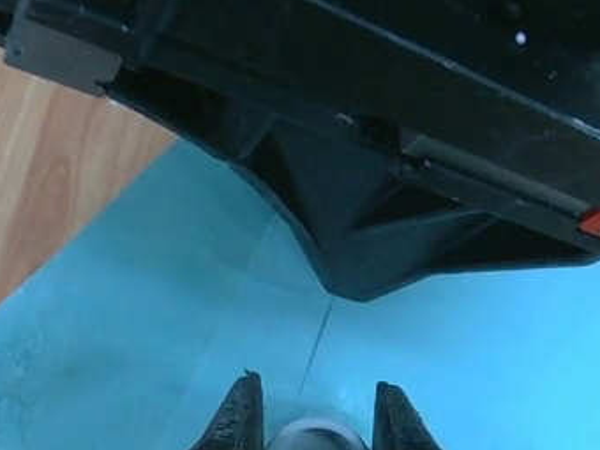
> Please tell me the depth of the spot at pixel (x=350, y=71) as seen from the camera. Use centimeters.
Depth: 7.7 centimeters.
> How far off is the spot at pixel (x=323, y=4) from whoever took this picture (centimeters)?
7.0 centimeters.
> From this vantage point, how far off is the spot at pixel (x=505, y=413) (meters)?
Roughly 0.185 meters from the viewpoint.
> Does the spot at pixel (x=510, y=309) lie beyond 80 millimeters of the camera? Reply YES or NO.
YES
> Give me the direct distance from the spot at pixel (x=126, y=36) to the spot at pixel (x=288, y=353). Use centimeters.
approx 12.7 centimeters
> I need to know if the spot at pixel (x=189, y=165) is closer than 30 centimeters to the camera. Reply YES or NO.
YES
